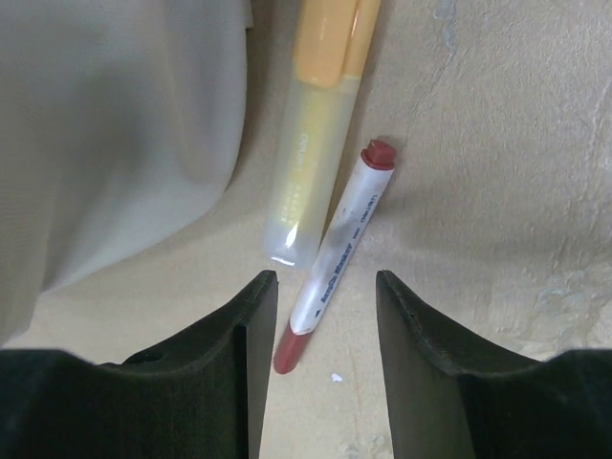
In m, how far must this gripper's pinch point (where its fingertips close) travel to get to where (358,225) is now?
0.024

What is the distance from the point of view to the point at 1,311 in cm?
9.3

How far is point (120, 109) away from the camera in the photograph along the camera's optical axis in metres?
0.109

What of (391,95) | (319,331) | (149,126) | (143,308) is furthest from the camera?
(143,308)

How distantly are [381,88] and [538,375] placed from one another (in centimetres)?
12.0

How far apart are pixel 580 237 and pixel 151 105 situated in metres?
0.143

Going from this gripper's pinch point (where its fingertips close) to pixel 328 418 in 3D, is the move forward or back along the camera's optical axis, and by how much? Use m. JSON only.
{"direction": "forward", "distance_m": 0.073}

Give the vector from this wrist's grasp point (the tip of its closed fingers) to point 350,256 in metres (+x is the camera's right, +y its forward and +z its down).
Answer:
(0.011, 0.019, -0.007)

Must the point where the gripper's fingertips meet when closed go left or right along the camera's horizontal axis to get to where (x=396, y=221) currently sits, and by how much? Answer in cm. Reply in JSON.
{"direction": "right", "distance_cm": 2.7}

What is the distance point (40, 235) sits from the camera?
0.113 meters

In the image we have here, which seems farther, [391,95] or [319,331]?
[319,331]

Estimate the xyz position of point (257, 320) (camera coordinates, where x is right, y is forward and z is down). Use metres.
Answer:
(-0.012, 0.104, 0.023)

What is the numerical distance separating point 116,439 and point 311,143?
0.381 feet

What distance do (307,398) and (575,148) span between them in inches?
6.76

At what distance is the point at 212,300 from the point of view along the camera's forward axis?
0.213 meters

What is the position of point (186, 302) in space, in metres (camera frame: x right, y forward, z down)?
(-0.062, 0.221, 0.038)

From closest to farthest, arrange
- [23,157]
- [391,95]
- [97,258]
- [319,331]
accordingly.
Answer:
[23,157] → [391,95] → [97,258] → [319,331]

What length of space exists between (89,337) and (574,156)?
276 millimetres

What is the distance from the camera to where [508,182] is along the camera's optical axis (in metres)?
0.138

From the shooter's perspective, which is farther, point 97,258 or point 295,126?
point 97,258

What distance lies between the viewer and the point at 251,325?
0.096 metres

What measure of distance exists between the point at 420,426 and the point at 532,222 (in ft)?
0.319

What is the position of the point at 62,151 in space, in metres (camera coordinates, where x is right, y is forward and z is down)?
(-0.060, 0.107, -0.019)

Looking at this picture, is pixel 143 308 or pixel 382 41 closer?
pixel 382 41

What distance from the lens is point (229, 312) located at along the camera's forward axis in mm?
103

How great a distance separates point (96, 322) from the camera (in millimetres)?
257

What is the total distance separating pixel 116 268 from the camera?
0.749 feet
